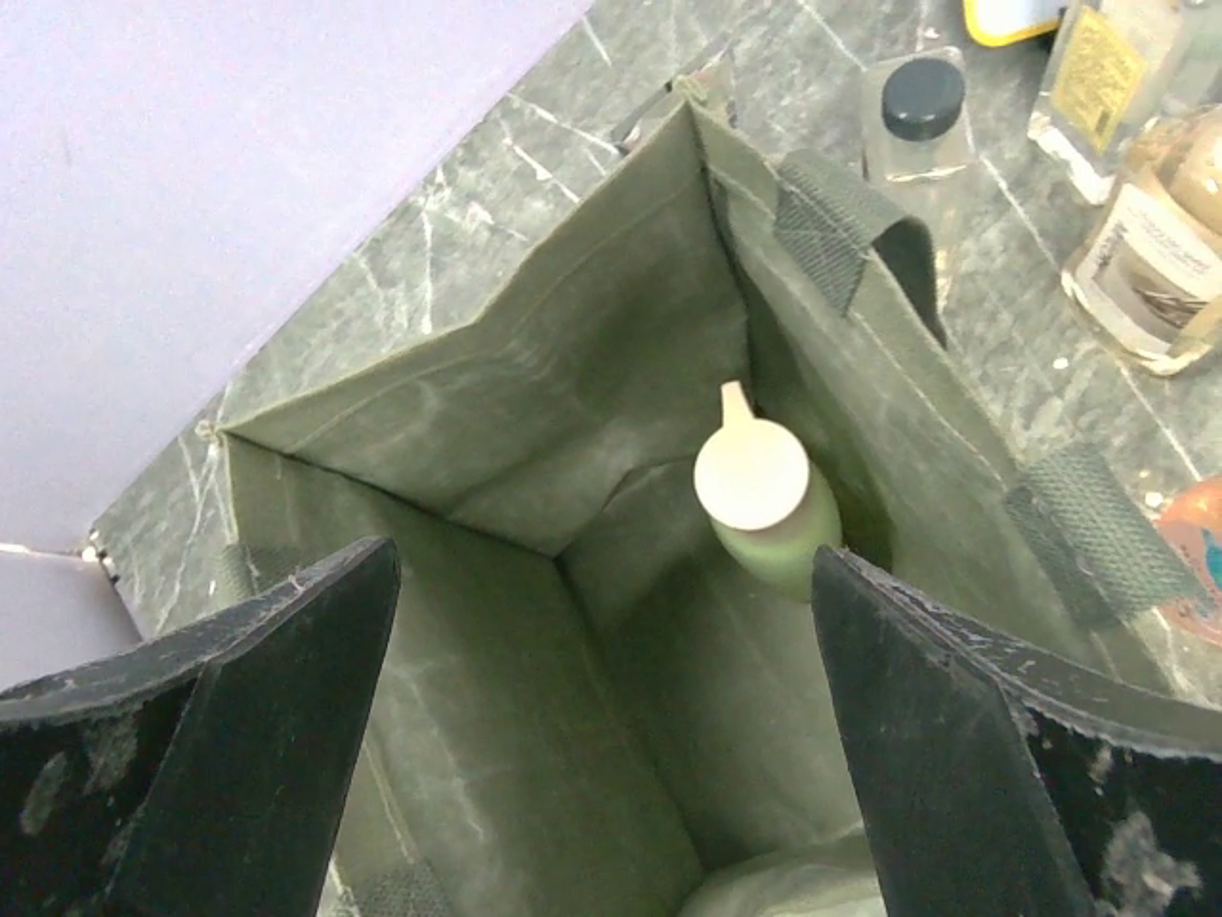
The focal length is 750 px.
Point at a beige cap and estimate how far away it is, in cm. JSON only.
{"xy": [753, 467], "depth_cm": 31.4}
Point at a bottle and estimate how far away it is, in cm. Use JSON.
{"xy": [1142, 276], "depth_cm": 37.6}
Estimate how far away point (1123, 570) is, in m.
0.161
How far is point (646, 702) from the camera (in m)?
0.474
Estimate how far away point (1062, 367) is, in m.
0.457
